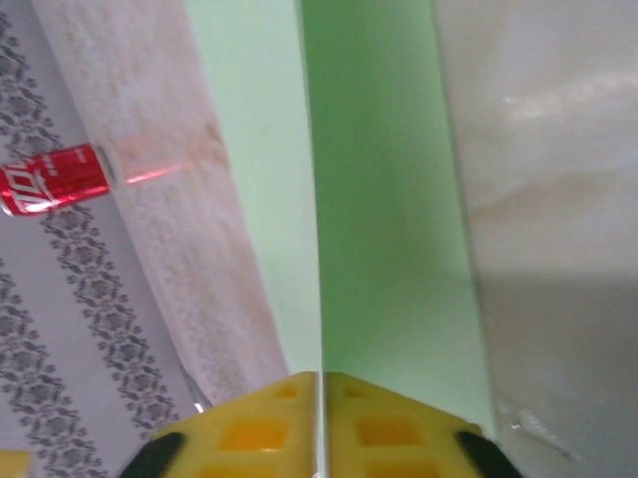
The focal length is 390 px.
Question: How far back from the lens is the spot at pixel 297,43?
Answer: Approximately 9.2 cm.

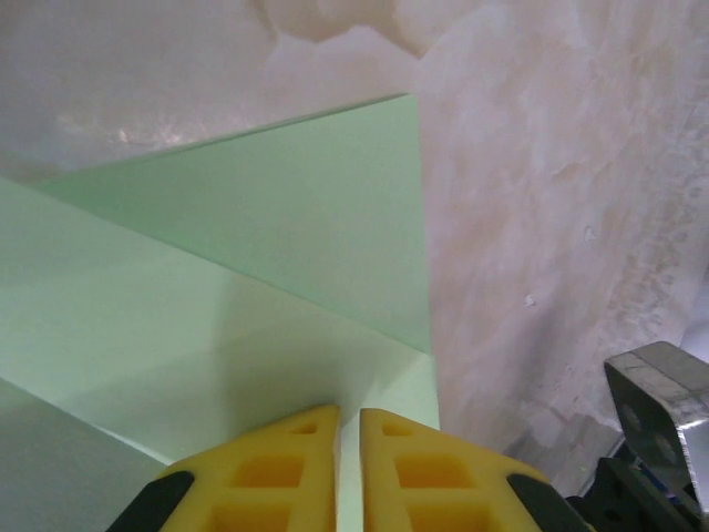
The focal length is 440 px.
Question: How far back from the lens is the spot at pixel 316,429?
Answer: Approximately 8.0 cm.

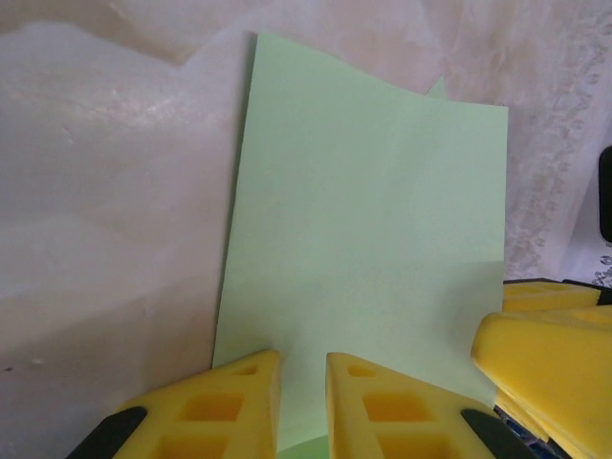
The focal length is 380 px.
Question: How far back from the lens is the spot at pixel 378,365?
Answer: Approximately 8.2 cm.

